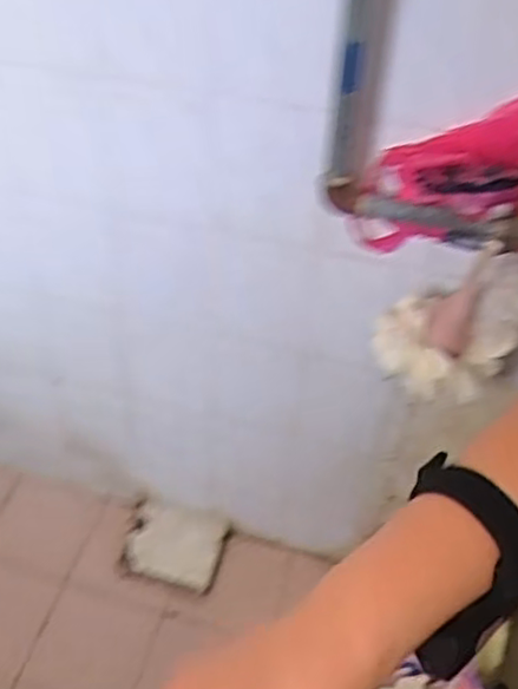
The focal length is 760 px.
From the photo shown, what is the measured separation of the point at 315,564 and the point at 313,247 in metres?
0.826

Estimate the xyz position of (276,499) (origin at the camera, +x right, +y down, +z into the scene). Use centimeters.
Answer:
(3.5, 31.4, 154.8)

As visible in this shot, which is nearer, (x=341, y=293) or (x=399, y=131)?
(x=399, y=131)

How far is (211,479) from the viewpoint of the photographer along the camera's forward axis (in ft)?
5.265

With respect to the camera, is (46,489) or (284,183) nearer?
(284,183)

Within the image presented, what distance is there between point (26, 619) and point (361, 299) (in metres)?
0.950

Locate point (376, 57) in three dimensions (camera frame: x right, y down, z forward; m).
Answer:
(0.130, -0.317, 0.835)

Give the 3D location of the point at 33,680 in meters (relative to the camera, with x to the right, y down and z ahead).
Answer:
(-0.419, 0.623, 1.409)

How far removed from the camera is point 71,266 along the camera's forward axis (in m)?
1.297

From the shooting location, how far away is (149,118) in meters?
1.014

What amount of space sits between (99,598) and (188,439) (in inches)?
14.73

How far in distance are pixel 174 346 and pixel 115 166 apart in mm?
385

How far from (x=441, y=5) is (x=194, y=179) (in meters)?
0.441

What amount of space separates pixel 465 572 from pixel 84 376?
3.999ft

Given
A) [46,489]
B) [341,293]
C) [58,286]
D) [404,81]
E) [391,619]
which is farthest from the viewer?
[46,489]

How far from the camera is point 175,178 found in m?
1.119

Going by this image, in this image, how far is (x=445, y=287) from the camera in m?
1.047

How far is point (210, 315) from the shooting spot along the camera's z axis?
1.273 metres

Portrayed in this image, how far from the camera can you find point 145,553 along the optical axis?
159.7 centimetres

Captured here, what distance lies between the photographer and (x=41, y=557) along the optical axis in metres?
1.621

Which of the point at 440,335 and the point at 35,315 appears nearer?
the point at 440,335

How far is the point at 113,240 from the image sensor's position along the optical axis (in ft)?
4.047

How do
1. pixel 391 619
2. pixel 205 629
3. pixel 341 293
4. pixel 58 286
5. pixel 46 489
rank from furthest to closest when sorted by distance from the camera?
pixel 46 489
pixel 205 629
pixel 58 286
pixel 341 293
pixel 391 619
